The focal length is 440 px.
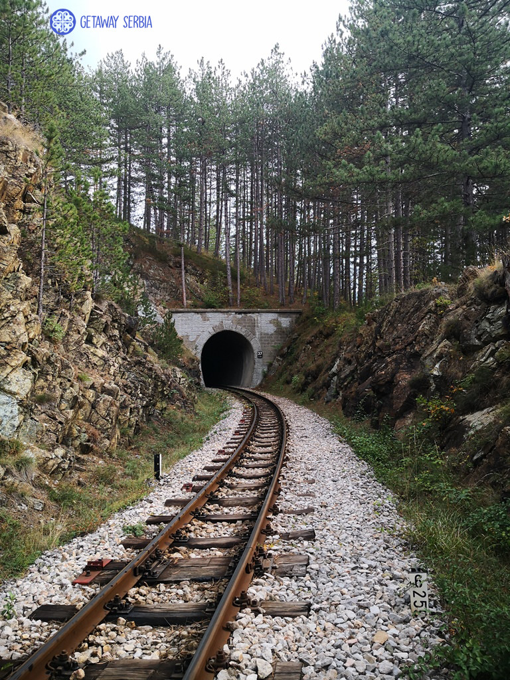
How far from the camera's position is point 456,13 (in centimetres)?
1402

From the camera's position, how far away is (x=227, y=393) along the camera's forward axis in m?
24.4

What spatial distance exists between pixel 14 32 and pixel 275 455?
1440 cm

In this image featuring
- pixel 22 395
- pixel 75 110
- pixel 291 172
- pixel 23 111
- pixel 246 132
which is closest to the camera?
pixel 22 395

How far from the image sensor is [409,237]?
22.4m

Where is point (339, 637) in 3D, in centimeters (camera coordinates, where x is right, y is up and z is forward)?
(64, -223, 327)

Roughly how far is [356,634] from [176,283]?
32.6 m

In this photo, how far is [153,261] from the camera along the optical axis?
3462 centimetres

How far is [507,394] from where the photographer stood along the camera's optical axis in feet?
21.3

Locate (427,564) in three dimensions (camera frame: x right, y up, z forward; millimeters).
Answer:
(1709, -2220, 4301)

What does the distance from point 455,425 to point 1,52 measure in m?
17.2

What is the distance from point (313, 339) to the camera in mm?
23969

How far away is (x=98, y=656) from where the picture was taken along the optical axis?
312cm

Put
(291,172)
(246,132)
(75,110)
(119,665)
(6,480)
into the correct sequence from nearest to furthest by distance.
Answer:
(119,665) → (6,480) → (75,110) → (291,172) → (246,132)

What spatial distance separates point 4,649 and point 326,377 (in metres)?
16.3

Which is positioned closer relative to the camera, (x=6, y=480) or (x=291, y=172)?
(x=6, y=480)

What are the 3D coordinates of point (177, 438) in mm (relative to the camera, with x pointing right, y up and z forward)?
(-2103, -2680, 11836)

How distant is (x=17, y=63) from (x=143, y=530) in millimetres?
14837

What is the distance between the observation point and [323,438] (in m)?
11.3

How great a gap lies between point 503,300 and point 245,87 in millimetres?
35320

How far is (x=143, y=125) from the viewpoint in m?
37.6

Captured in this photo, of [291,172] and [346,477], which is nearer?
[346,477]

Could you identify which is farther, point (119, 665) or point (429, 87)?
point (429, 87)
